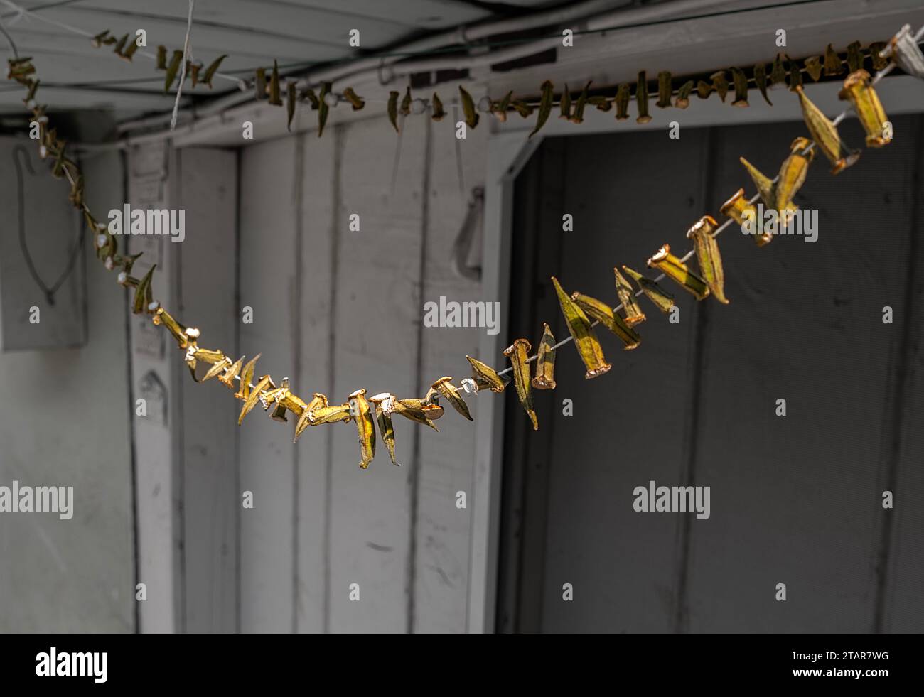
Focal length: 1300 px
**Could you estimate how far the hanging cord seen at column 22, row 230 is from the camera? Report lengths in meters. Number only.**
1.902

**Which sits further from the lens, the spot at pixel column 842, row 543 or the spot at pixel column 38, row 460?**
spot at pixel column 38, row 460

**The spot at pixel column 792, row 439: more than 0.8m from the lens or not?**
Yes.

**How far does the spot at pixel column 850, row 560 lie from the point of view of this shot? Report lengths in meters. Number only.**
1.175

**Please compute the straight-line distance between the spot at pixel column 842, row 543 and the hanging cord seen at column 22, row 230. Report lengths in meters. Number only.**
1.277

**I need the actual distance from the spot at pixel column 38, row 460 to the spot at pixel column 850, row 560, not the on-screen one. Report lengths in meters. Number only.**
1.474

